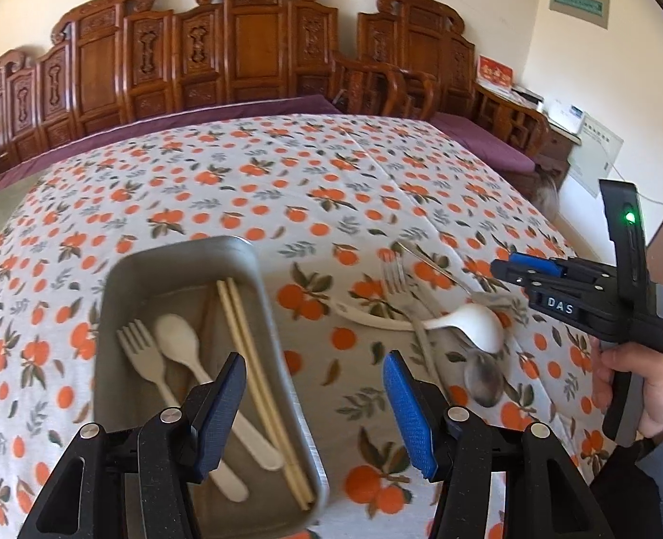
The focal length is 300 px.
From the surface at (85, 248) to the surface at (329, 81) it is 48 inches.
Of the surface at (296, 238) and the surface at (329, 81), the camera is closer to the surface at (296, 238).
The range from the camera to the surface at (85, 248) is 10 inches.
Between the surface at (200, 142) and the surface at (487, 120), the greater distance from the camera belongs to the surface at (487, 120).
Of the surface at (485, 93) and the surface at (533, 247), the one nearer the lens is the surface at (533, 247).
